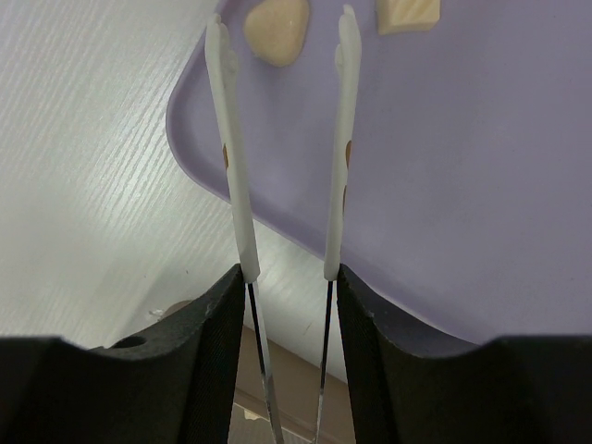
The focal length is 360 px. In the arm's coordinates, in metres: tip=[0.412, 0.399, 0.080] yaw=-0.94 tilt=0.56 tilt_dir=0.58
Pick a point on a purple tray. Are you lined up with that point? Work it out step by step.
Purple tray: pixel (469, 210)
Where the gripper would land: (287, 231)
Offset right in the image ≈ 0.105 m
Offset up in the image ≈ 0.009 m
Image right, in the arm's axes = (cos(yaw), sin(yaw)) = (cos(-0.94), sin(-0.94)) = (0.590, -0.808)
Image up, in the arm's axes = (-sin(yaw), cos(yaw)) = (0.808, 0.590)
Move = offset right · image right + offset up · image up = 0.105 · (0.590, -0.808) + 0.009 · (0.808, 0.590) = (0.069, -0.080) m
New position = tip + move = (0.412, 0.399) + (0.069, -0.080) = (0.481, 0.319) m
Distance to move = √(0.069² + (-0.080)²) = 0.106 m
Lined up (within 0.02 m)? 0.106 ≥ 0.02, so no
